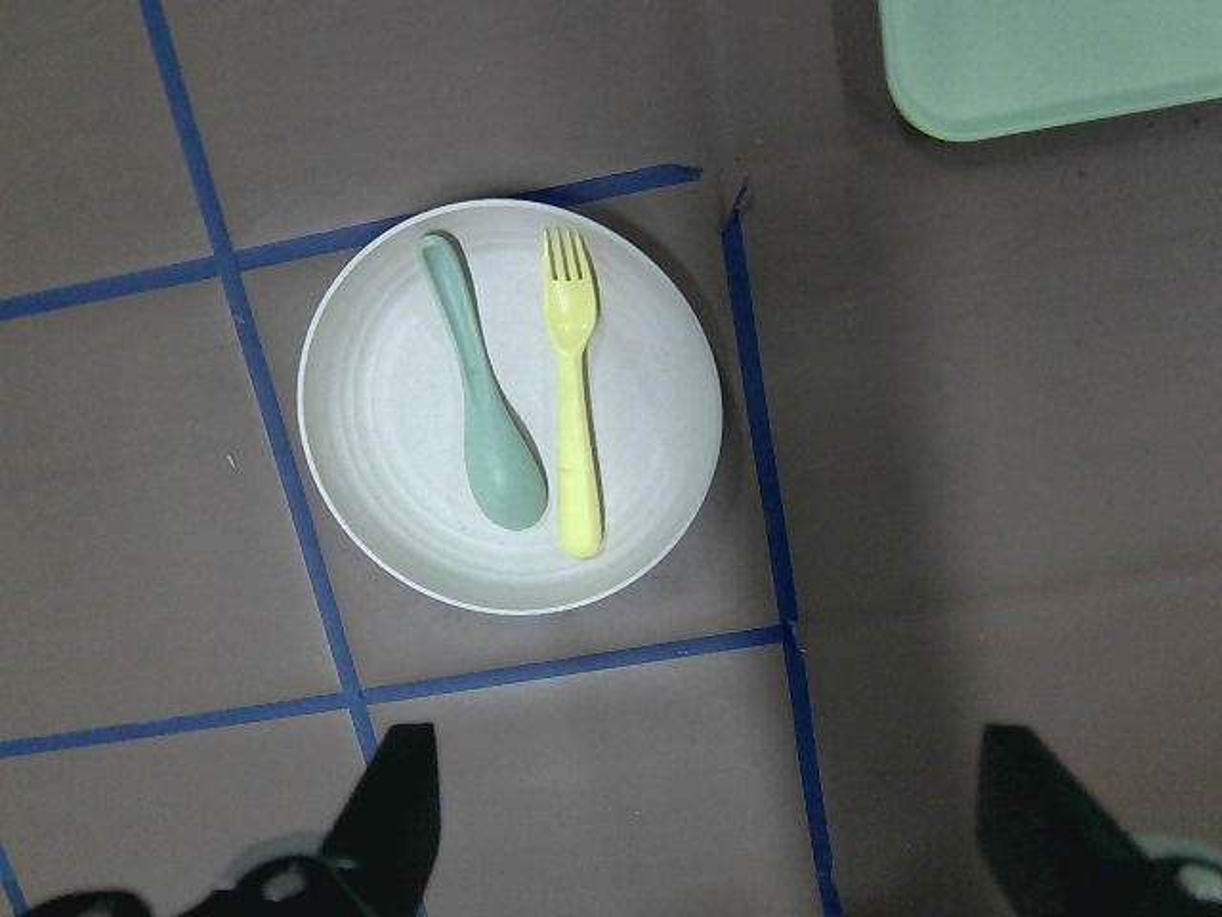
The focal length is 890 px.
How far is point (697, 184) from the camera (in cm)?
41.3
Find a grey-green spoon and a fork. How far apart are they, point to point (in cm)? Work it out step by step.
Grey-green spoon: at (506, 478), depth ≈ 44.1 cm
Fork: at (569, 295), depth ≈ 41.4 cm
Offset in the image plane ≈ 9.2 cm
Depth offset = 44.1 - 41.4 = 2.7 cm
Total distance = √(offset in the image plane² + depth offset²) = √(9.2² + 2.7²) = 9.6 cm
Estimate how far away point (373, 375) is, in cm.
43.7
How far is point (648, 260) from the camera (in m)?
0.397
